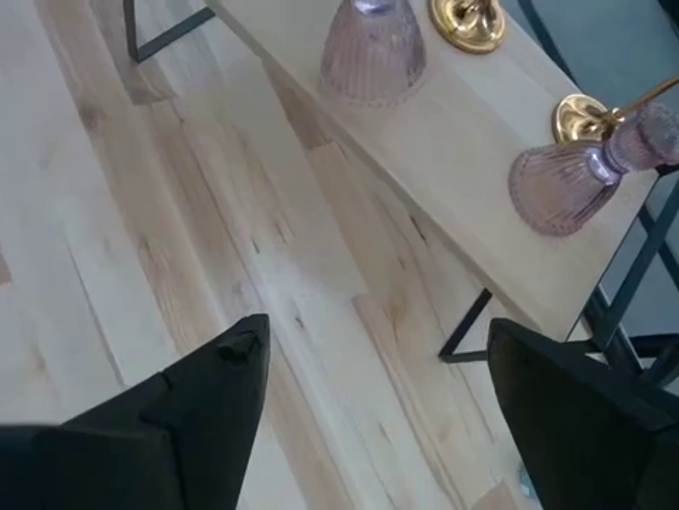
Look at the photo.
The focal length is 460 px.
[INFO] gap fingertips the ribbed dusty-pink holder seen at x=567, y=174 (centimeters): 25
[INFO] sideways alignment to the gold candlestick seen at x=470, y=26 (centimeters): right: 9
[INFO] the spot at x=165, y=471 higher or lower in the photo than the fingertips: lower
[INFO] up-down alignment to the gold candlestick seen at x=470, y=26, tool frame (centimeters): up: 10
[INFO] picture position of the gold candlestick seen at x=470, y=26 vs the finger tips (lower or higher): higher
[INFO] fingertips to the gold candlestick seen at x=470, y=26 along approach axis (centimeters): 29
